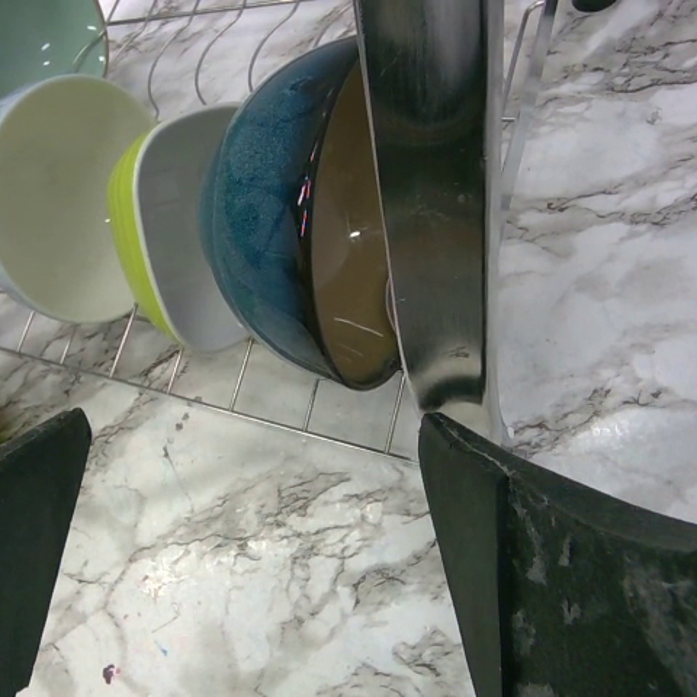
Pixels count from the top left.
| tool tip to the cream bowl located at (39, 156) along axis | 15.6 cm |
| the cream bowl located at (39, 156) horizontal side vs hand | left |
